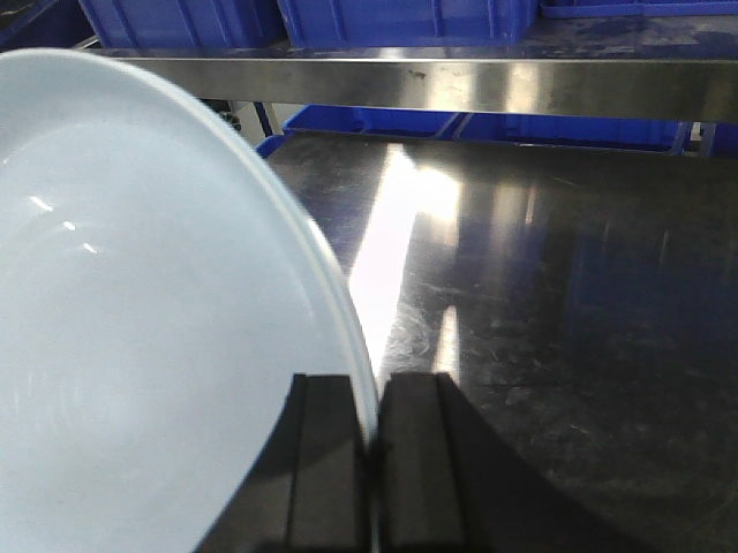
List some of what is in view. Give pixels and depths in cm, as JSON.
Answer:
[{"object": "pale bluish-white plate", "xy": [138, 322], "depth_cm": 17.0}, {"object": "steel table", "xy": [555, 322], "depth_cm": 43.8}, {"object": "steel shelf", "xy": [462, 81], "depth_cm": 64.2}]

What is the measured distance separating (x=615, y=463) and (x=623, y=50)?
39.4 centimetres

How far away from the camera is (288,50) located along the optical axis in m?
0.818

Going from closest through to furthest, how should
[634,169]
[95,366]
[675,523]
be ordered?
[95,366] < [675,523] < [634,169]

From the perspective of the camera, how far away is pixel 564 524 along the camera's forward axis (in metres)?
0.069

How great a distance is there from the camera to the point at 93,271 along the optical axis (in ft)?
0.575

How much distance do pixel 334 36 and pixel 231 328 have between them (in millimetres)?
717

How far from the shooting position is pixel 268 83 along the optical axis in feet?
2.653

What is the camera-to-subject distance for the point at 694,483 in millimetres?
328

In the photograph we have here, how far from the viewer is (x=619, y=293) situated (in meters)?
0.446

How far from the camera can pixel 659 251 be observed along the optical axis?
47.4cm

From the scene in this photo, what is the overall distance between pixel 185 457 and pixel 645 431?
0.987 ft

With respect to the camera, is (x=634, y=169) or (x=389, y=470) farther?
(x=634, y=169)

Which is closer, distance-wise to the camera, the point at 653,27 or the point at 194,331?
the point at 194,331

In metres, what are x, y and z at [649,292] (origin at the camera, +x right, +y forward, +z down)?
(0.214, 0.441, 0.026)

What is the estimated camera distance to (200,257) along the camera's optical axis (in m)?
0.159

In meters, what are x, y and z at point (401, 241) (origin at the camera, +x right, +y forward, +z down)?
(0.032, 0.563, -0.016)

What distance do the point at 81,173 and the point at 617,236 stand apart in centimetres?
44.4
